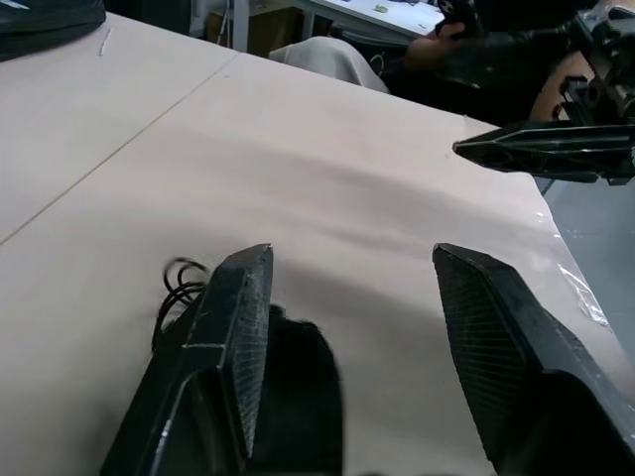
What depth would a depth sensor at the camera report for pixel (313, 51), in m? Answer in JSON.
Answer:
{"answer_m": 0.769}
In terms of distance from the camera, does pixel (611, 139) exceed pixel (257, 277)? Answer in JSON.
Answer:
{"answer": true}
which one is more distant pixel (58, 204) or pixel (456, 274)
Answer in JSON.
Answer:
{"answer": "pixel (58, 204)"}
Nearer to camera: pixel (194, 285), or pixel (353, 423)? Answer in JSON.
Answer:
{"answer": "pixel (353, 423)"}
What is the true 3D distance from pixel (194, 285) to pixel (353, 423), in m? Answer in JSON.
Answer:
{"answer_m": 0.110}
